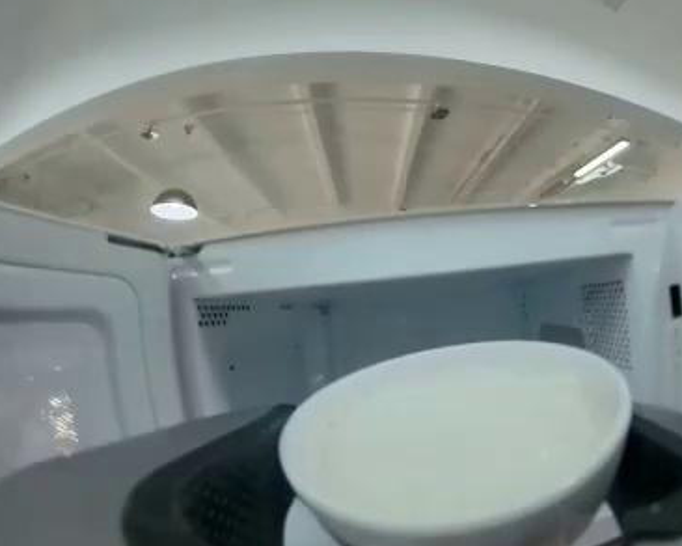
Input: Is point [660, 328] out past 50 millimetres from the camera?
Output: yes
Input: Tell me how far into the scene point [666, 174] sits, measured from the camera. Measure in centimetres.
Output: Maybe 232.5 centimetres.
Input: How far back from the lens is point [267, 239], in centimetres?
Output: Somewhere near 17.2 centimetres.
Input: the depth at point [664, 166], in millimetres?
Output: It's about 2325 millimetres away.
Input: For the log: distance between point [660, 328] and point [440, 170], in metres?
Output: I get 5.239 metres.
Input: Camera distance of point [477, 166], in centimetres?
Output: 424.2 centimetres or so.
